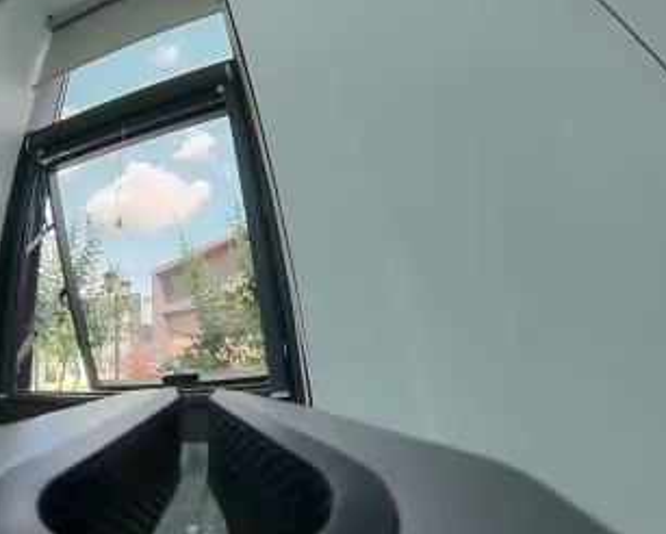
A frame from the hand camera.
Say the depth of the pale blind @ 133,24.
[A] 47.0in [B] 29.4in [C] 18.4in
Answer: B
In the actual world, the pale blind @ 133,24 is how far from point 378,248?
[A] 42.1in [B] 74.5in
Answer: A
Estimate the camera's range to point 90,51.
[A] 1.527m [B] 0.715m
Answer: B
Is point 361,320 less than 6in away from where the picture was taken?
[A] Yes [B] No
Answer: B
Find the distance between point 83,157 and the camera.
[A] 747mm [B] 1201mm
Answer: A
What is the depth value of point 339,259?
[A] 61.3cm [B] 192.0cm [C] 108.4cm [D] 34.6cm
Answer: D
